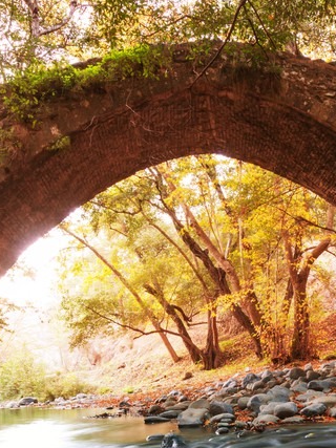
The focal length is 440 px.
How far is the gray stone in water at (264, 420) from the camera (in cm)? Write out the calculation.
Edge pixels: (252, 421), (280, 420)
True span ≈ 30.5 cm
Span in pixels = √((280 − 252)² + (421 − 420)²) = 28 px
Depth = focal length × true span / span in pixels = 440 × 30.5 / 28 = 479.3 cm
